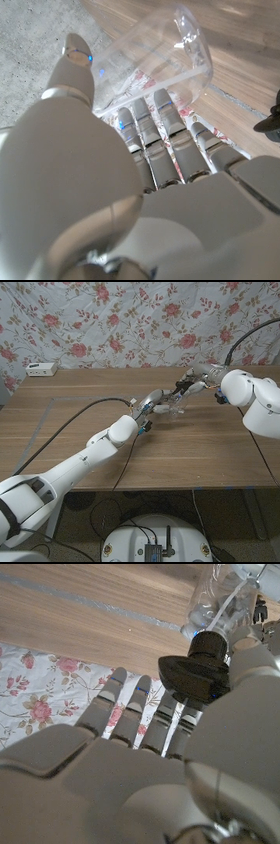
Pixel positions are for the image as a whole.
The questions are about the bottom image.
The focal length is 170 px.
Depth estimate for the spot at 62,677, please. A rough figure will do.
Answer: Approx. 59 cm.
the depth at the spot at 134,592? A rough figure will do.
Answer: Approx. 31 cm.
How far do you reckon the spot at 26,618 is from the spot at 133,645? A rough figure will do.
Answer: Approx. 24 cm.
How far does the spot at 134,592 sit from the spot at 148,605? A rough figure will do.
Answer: Approx. 3 cm.
